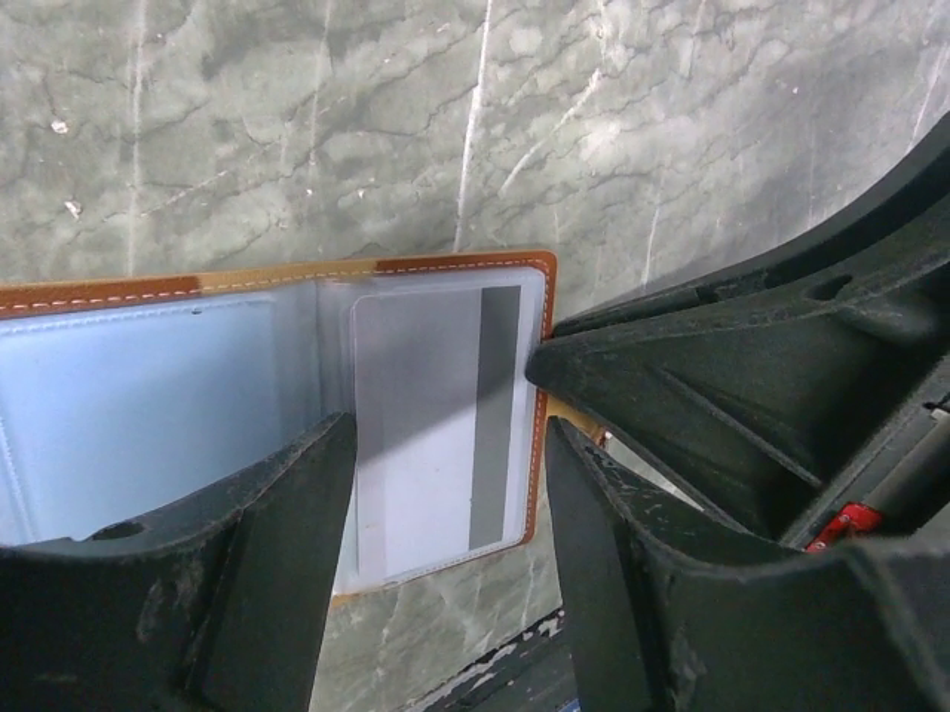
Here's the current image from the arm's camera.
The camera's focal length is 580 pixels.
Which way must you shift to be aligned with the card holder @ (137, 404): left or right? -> left
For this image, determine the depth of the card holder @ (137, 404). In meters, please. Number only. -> 0.131
